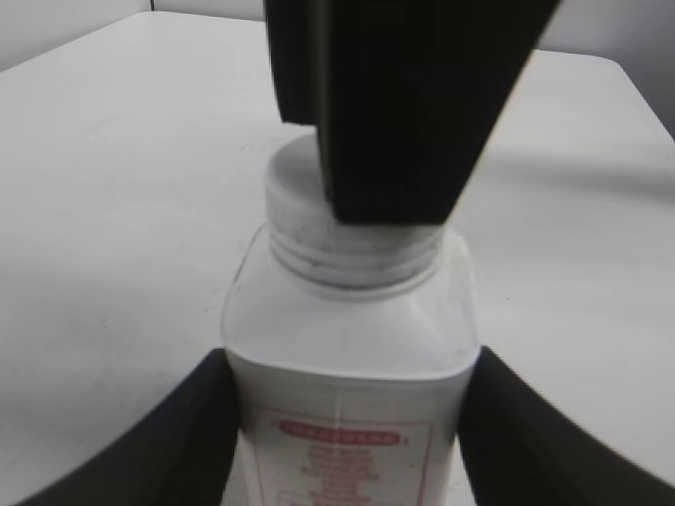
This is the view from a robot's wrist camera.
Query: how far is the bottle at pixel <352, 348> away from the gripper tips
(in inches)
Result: 0.9 in.
